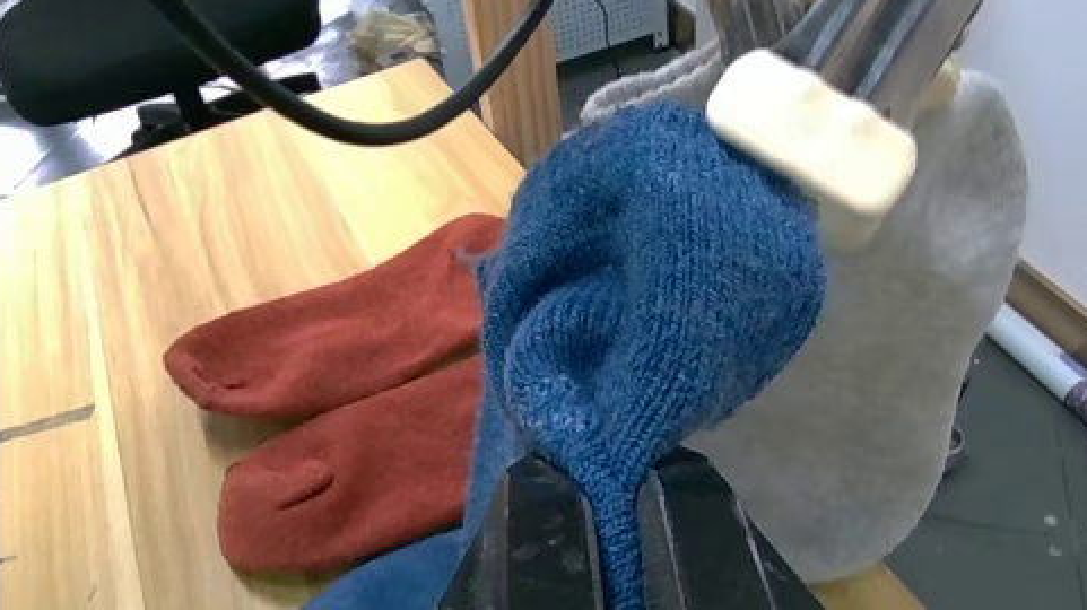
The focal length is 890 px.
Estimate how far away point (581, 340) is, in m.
0.093
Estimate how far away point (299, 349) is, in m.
0.408
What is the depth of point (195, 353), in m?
0.377
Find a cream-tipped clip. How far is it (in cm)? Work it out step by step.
Pixel: (814, 129)
Endpoints: (735, 61), (891, 205)
Size in the image = √((891 - 735)² + (205 - 61)²) = 212 px
Actual size ≈ 2.5 cm
Distance from the camera = focal length · actual size / size in the image = 890 · 2.5 / 212 = 10.5 cm
